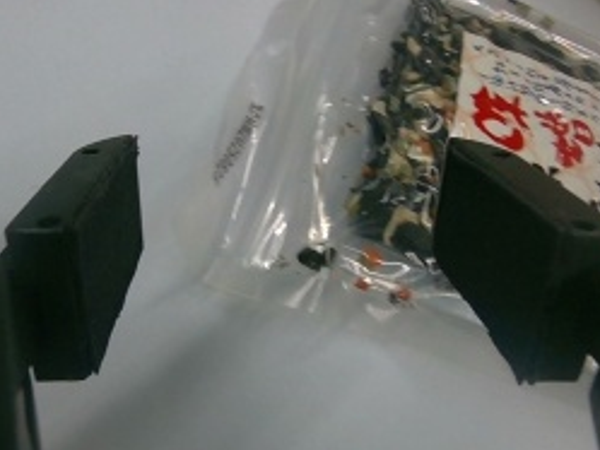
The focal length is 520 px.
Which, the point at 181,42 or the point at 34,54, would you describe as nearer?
the point at 34,54

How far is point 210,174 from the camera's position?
0.533 feet

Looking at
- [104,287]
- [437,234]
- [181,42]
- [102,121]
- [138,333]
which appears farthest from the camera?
[181,42]

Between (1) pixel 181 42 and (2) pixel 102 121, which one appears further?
(1) pixel 181 42

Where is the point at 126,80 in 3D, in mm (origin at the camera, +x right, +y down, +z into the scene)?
(-59, -49, 170)

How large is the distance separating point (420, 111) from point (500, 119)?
0.103 feet

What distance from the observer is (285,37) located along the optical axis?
0.20m

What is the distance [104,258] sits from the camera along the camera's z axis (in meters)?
0.08

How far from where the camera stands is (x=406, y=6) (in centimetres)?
21.4

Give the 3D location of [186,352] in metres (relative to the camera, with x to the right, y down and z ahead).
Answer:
(-0.030, 0.033, 0.136)

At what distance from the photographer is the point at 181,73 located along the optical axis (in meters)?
0.18

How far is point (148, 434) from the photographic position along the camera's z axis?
124 mm

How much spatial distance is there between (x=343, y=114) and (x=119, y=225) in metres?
0.10

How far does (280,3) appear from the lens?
21.2 cm

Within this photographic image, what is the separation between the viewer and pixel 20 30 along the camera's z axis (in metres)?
0.17

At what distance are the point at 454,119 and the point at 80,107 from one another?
12.6cm

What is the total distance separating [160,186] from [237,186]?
23mm

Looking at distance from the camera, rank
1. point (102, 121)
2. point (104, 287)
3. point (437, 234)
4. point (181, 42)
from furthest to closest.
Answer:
point (181, 42)
point (102, 121)
point (437, 234)
point (104, 287)

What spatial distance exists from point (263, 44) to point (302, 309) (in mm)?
106

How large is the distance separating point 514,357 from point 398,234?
71 mm

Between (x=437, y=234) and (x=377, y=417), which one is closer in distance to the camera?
(x=437, y=234)

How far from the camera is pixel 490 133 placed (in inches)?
7.35

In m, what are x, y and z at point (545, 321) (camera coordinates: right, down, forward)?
(0.037, 0.014, 0.083)
